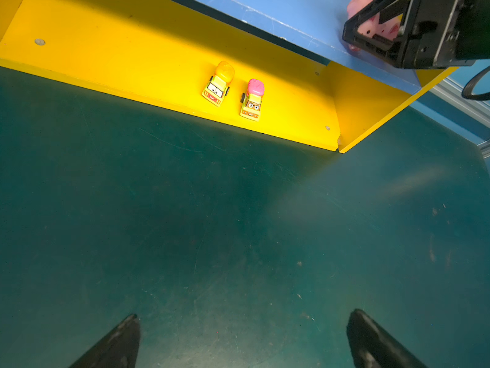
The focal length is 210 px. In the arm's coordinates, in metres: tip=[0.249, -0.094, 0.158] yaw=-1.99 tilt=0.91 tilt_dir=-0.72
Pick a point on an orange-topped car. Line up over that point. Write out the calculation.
Orange-topped car: at (215, 91)
Where the gripper would land: (192, 305)
Gap right in the image ≈ 0.004 m
Gap up in the image ≈ 0.248 m
Image right, in the arm's axes = (cos(yaw), sin(yaw)) = (cos(-1.99), sin(-1.99)) = (-0.407, -0.913)
Image up, in the arm's axes = (-sin(yaw), cos(yaw)) = (0.913, -0.407)
Move = gap right * image right + gap up * image up = 0.004 * (-0.407, -0.913) + 0.248 * (0.913, -0.407) = (0.225, -0.105) m
Goal = tip + move = (0.249, -0.094) + (0.225, -0.105) = (0.474, -0.199) m
Length of the move = sqrt(0.225^2 + (-0.105)^2) = 0.248 m
Lined up already (within 0.02 m)? 0.248 >= 0.02, so no
